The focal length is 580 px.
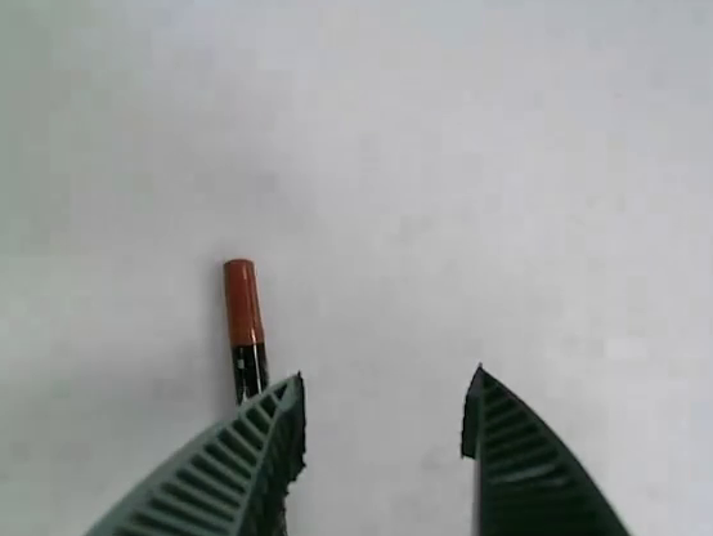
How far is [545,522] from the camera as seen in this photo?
0.294 ft

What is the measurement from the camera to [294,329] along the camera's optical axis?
0.199 meters

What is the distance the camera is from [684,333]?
0.232m

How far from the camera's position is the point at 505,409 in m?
0.114

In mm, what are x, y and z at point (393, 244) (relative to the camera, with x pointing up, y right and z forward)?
(9, 13, 210)

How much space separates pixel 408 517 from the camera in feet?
0.664

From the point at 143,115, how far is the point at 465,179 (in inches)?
4.57

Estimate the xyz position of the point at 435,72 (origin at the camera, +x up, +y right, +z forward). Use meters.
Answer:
(0.073, 0.030, 0.220)

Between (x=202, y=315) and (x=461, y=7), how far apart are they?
0.494ft

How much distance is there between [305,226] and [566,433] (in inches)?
4.84

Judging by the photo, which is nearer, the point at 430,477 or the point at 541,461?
the point at 541,461

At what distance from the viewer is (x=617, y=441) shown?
222 mm

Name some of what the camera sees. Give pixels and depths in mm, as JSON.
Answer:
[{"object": "red-orange cap", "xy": [242, 322], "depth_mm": 187}]

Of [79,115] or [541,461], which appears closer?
[541,461]

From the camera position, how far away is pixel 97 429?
0.182m

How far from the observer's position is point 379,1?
217 mm

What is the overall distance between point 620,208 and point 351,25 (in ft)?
0.411
